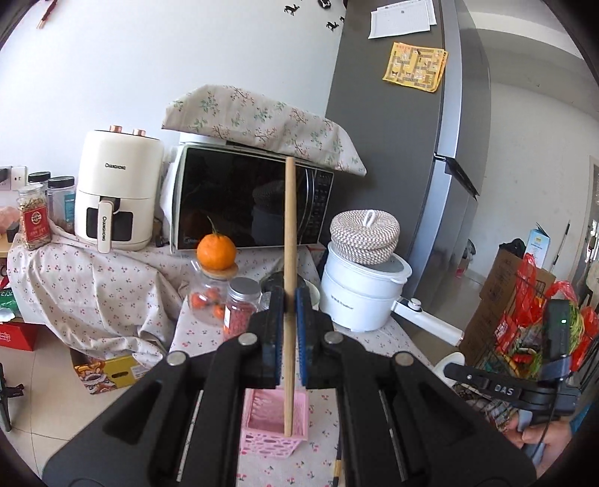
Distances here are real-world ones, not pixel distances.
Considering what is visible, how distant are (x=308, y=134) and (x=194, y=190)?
0.324 m

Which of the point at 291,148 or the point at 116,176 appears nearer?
the point at 116,176

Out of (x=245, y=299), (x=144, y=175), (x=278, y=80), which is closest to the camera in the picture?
(x=245, y=299)

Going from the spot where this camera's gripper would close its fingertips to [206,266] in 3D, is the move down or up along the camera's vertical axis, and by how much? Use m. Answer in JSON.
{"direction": "down", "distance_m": 0.028}

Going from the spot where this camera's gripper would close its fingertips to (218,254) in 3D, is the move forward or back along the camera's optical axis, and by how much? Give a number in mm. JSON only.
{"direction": "forward", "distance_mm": 300}

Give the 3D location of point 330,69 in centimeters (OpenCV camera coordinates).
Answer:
(19.4, -79.1, 87.6)

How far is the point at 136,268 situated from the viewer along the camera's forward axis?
456 millimetres

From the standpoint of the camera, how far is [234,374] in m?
0.057

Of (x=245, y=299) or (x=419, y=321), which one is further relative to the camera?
(x=419, y=321)

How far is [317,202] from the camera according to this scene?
27.12 inches

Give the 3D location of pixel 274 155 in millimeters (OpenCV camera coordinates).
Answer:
(-38, -203, 560)

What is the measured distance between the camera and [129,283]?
17.08 inches

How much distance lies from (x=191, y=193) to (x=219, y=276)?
19.1 centimetres

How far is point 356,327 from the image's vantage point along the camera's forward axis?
0.530 metres

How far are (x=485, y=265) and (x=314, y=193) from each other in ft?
8.841

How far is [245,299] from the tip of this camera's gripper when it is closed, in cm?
26.0

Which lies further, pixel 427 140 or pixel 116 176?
pixel 427 140

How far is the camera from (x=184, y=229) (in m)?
0.489

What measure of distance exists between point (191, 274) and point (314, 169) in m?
0.445

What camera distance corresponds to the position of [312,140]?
22.86 inches

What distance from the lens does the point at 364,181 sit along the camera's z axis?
799 mm

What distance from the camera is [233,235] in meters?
0.579

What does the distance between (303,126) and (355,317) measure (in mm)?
496

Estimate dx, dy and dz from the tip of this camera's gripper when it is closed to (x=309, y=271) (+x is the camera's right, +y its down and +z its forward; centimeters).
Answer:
(6.9, 9.2, 68.0)

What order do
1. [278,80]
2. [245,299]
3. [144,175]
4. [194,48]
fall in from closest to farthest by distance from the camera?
1. [245,299]
2. [144,175]
3. [194,48]
4. [278,80]

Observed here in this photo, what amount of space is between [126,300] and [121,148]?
1.176ft

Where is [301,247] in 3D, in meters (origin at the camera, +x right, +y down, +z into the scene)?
(0.042, 0.042, 0.803)
